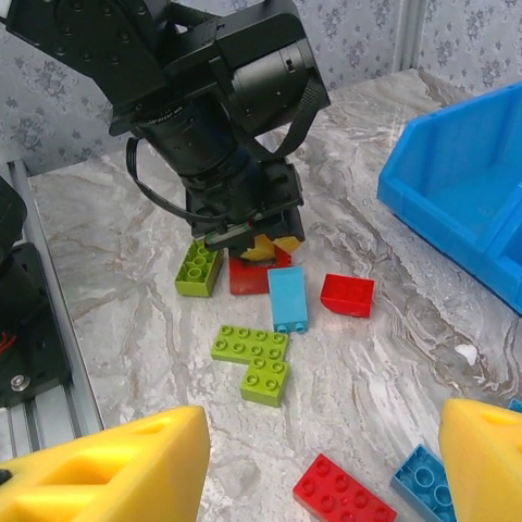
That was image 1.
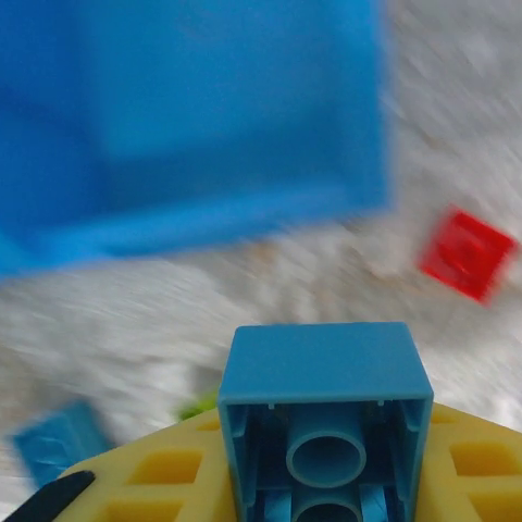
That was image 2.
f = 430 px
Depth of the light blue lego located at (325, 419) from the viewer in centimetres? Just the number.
7.0

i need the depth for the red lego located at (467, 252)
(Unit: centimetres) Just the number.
18.6

